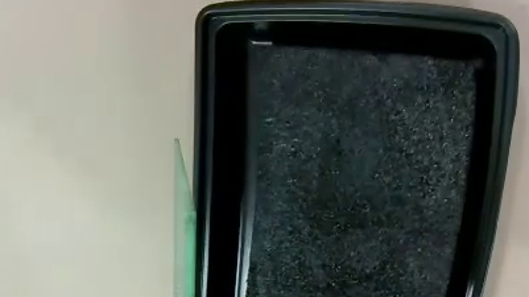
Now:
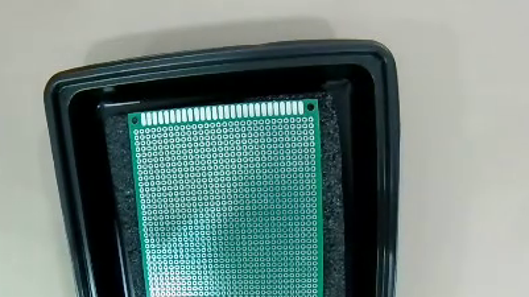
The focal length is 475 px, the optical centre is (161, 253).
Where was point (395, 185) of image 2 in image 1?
[510, 162]
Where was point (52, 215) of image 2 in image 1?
[194, 137]
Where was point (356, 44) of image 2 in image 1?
[484, 15]
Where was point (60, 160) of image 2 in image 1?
[203, 80]
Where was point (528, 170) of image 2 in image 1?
out of view
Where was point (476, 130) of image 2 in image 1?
out of view
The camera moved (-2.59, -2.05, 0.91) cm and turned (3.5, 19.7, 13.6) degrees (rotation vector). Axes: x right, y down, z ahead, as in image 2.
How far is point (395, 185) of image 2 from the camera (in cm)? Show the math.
Same point in image 1: (510, 162)
Lens distortion: too large to triangulate
Estimated depth ≈ 16.6 cm
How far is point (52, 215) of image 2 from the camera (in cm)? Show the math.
Same point in image 1: (194, 137)
Lens distortion: small
Without the rotation = (194, 137) rotated by (-3.5, -19.7, -13.6) degrees = (3, 178)
Shift in x = 3 - 52 = -49 px
Pixels from centre = 3 - 161 = -158 px
Depth = (focal length * move right - pixels from centre * move ahead) / shift = (475 * (-2.59) - (-158) * 0.91) / (-49) = (-1230.25 - (-143.78)) / (-49) = -1086.47 / (-49) = 22.2 cm
